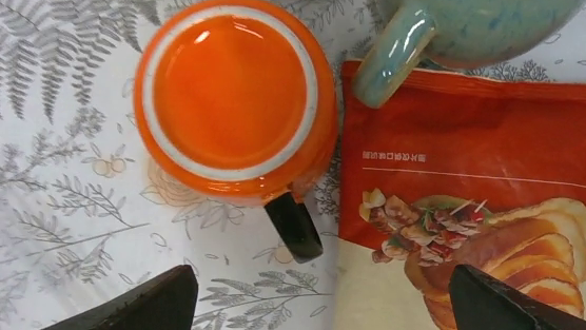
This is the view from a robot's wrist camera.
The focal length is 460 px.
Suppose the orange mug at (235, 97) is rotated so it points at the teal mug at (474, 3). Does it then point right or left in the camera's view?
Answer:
Right.
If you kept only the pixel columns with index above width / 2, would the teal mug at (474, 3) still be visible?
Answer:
Yes.
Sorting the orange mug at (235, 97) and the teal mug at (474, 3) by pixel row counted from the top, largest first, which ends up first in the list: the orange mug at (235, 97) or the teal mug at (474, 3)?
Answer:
The orange mug.
